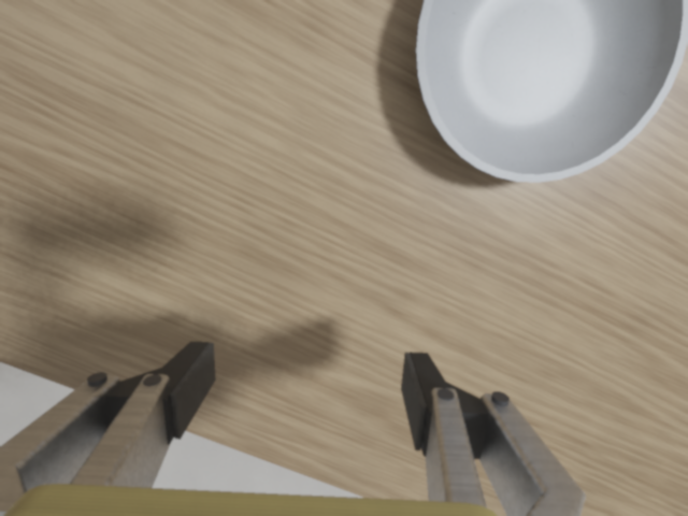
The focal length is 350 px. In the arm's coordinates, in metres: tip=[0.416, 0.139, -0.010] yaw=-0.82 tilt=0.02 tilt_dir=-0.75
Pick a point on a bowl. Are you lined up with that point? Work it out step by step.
Bowl: at (546, 79)
Where the gripper would land: (318, 305)
Offset right in the picture ≈ 0.093 m
Offset up in the picture ≈ 0.107 m
Picture right, in the arm's axes = (cos(yaw), sin(yaw)) = (cos(-0.82), sin(-0.82)) = (0.682, -0.731)
Picture up, in the arm's axes = (-sin(yaw), cos(yaw)) = (0.731, 0.682)
Move = offset right * picture right + offset up * picture up = 0.093 * (0.682, -0.731) + 0.107 * (0.731, 0.682) = (0.142, 0.005) m
Goal = tip + move = (0.416, 0.139) + (0.142, 0.005) = (0.558, 0.144) m
Length of the move = sqrt(0.142^2 + 0.005^2) = 0.142 m
Lined up (within 0.02 m)? 0.142 >= 0.02, so no
